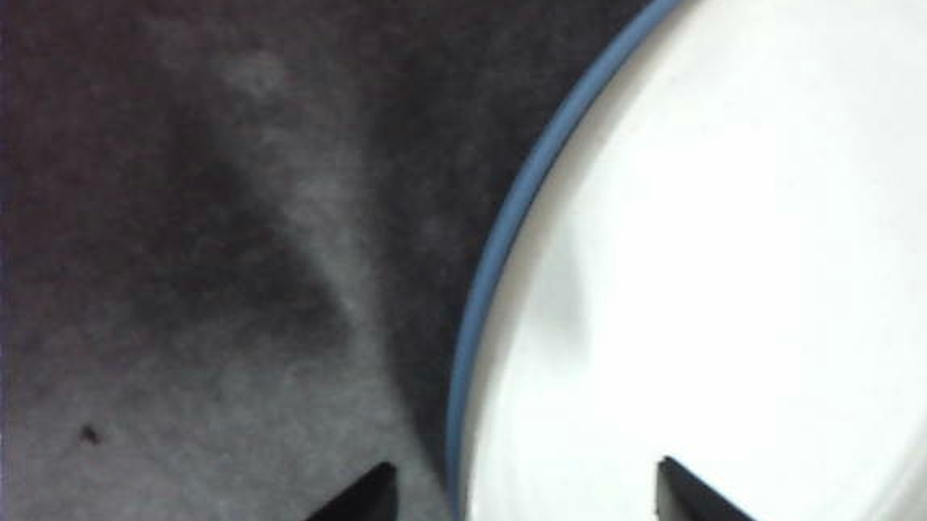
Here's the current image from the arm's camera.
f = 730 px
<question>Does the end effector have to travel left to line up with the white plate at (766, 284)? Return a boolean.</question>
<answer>False</answer>
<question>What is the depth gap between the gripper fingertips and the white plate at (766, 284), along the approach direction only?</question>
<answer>About 61 millimeters</answer>
